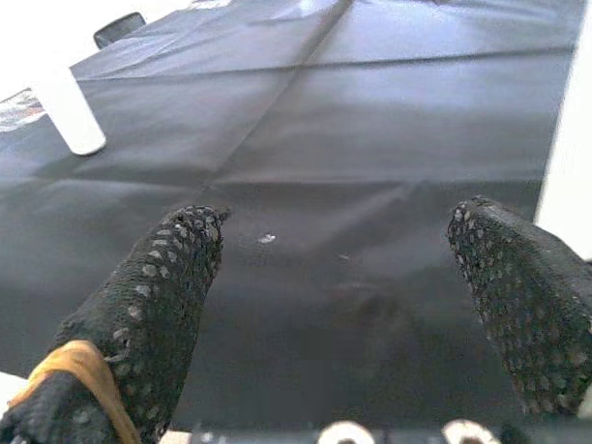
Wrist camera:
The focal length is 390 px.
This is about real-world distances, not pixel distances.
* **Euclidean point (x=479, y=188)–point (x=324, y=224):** 7.9 centimeters
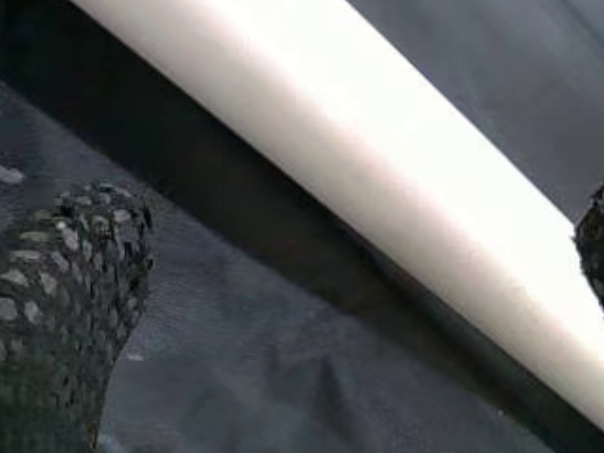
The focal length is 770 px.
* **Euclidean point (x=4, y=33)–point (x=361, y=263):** 11.5 centimeters
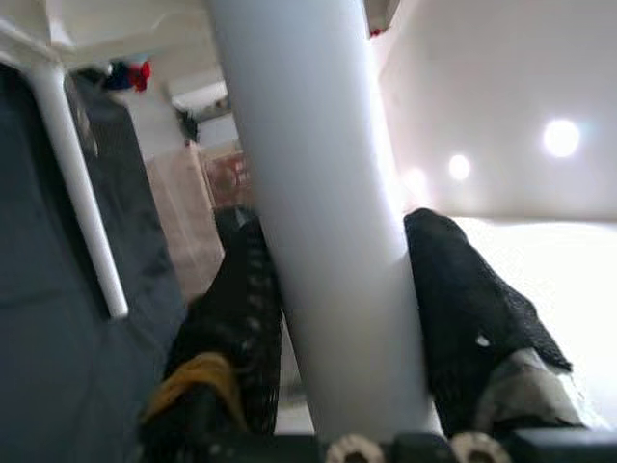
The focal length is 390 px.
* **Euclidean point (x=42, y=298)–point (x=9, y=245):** 7.1 centimeters
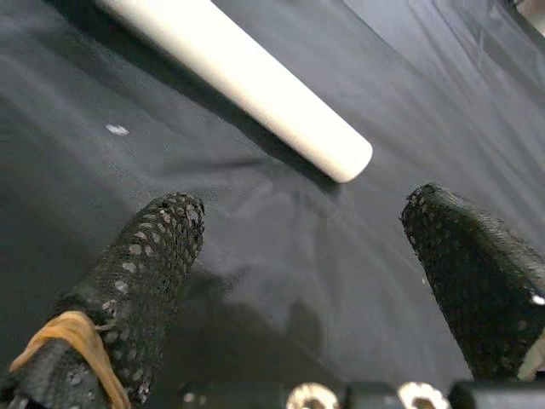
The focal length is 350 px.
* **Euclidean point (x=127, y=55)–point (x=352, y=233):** 15.4 centimeters
